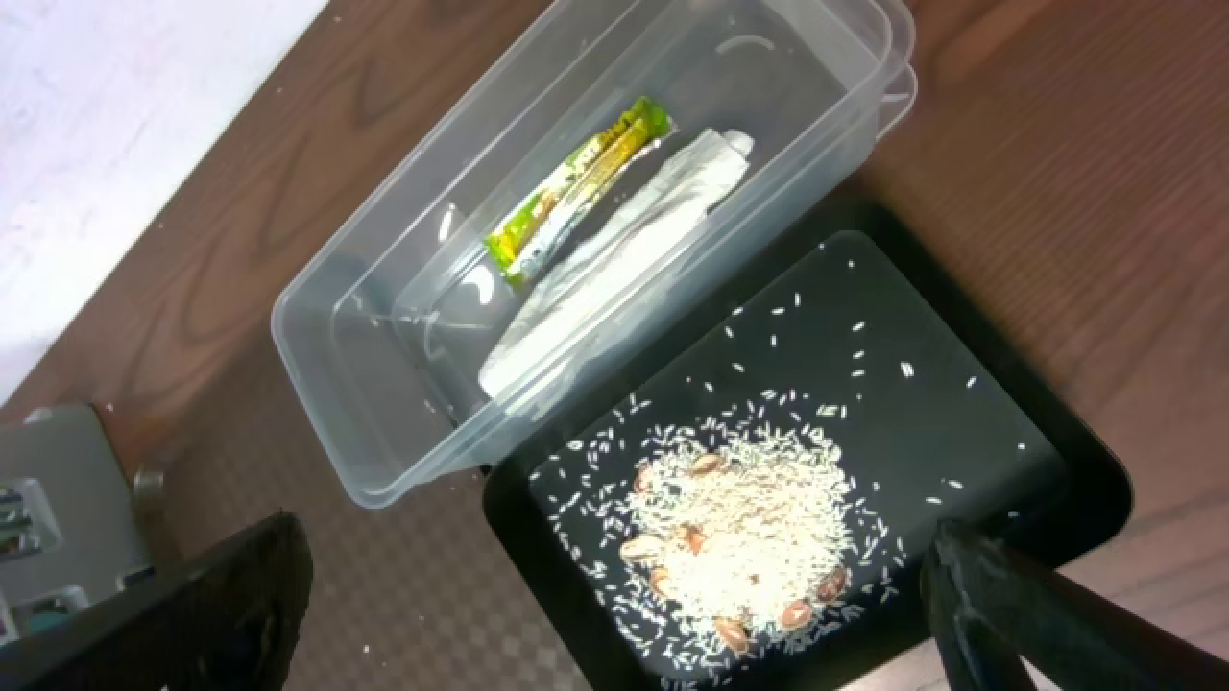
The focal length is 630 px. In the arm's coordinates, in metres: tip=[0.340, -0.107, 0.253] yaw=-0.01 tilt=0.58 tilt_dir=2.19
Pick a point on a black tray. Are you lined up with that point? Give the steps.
Black tray: at (966, 423)
Going straight down, the gripper lands at: (784, 423)
Error right in the picture ≈ 0.087 m
Error up in the picture ≈ 0.004 m
Picture right, in the arm's axes = (cos(yaw), sin(yaw)) = (cos(-0.01), sin(-0.01)) = (1.000, -0.010)
Picture up, in the arm's axes = (-sin(yaw), cos(yaw)) = (0.010, 1.000)
Move = error right · picture right + error up · picture up = 0.087 · (1.000, -0.010) + 0.004 · (0.010, 1.000) = (0.087, 0.003) m
Target = tip + move = (0.340, -0.107) + (0.087, 0.003) = (0.427, -0.104) m
Length of the move = √(0.087² + 0.003²) = 0.087 m
Lined up (within 0.02 m)? 0.087 ≥ 0.02, so no
